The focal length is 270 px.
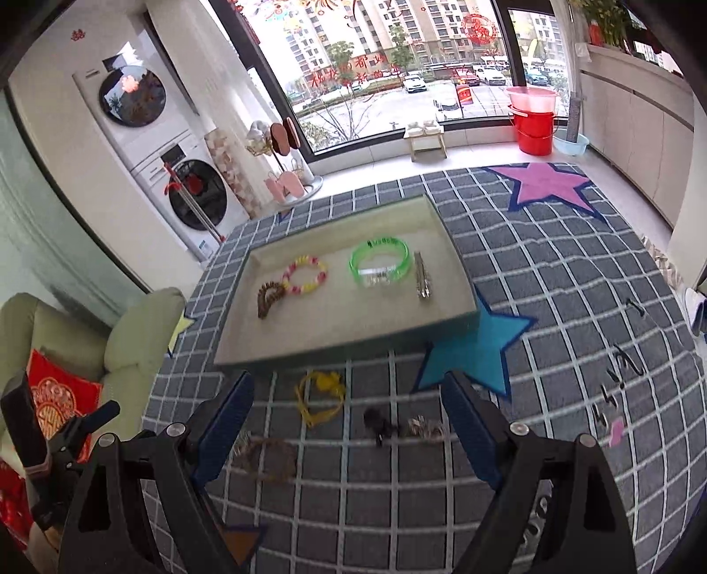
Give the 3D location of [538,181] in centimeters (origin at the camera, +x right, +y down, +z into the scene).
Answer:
(31.6, -19.7, 33.1)

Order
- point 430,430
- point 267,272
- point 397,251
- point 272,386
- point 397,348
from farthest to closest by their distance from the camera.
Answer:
point 267,272 → point 397,251 → point 272,386 → point 397,348 → point 430,430

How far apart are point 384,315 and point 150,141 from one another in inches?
66.45

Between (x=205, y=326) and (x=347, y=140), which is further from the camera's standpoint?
(x=347, y=140)

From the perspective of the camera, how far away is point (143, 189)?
106.4cm

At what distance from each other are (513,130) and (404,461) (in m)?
2.194

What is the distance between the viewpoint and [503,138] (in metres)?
1.488

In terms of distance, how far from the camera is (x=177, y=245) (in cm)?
105.5

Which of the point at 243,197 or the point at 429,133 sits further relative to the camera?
the point at 243,197

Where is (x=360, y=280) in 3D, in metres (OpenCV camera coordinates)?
(0.017, -0.025, 0.320)

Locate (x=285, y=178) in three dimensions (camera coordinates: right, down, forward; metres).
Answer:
(-0.424, -0.860, 1.724)

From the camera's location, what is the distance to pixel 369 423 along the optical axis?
0.723 ft

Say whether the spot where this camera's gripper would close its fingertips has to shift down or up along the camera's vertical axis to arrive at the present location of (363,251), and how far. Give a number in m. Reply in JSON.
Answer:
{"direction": "up", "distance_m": 0.101}

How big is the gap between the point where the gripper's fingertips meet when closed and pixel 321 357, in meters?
0.136

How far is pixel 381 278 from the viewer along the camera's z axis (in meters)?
0.307

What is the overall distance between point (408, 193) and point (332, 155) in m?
1.792

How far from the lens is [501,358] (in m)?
0.210

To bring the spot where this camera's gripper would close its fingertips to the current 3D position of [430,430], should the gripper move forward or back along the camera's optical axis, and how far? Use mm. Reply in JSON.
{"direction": "forward", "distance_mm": 68}

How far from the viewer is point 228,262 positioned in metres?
0.498

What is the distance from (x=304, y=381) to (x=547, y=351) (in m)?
0.237

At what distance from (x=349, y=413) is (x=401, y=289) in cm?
14.4

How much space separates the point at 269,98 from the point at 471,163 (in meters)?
1.519

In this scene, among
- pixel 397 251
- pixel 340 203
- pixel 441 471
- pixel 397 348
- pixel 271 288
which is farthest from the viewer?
pixel 340 203

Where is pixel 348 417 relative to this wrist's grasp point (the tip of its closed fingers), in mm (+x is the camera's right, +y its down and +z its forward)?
(1, 68, 101)

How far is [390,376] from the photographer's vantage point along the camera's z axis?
0.796ft

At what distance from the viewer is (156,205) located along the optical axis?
3.818 ft
